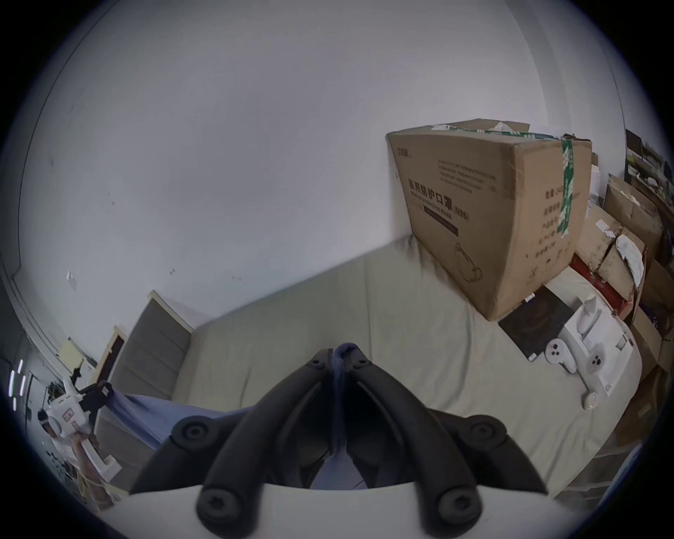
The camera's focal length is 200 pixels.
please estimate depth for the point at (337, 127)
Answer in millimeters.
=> approximately 636 millimetres
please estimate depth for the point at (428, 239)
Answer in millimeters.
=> approximately 767 millimetres
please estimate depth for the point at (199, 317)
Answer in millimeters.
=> approximately 1058 millimetres
